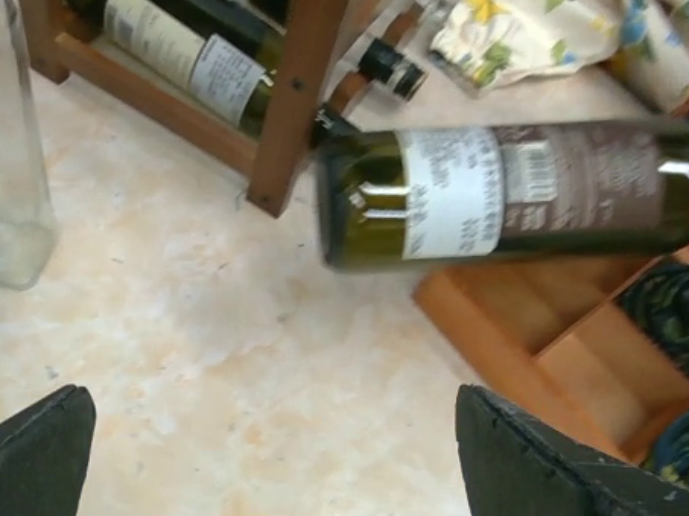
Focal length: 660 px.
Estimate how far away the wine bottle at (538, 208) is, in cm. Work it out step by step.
Physical size ≈ 6.3 cm
Opposite edges: (534, 125), (541, 255)
Apparent size = √((541 - 534)² + (255 - 125)²) = 130 px
Depth = focal length × physical size / apparent size = 660 × 6.3 / 130 = 32.0 cm
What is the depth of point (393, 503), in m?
0.407
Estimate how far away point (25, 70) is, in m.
0.315
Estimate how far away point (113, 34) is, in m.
0.491
